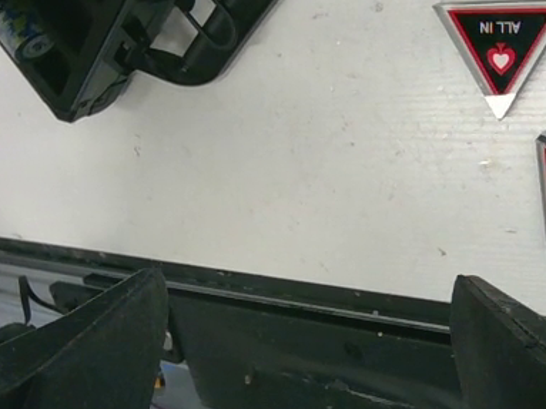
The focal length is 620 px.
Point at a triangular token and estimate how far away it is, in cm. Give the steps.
Pixel: (502, 27)
Opposite edges: (443, 1), (538, 59)
Span in pixels = √((538 - 443)² + (59 - 1)²) = 111 px
Real span ≈ 5.8 cm
Distance from the camera = focal length · real span / span in pixels = 620 · 5.8 / 111 = 32.4 cm
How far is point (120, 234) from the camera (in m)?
0.602
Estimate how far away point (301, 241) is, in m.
0.466
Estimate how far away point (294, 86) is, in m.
0.409
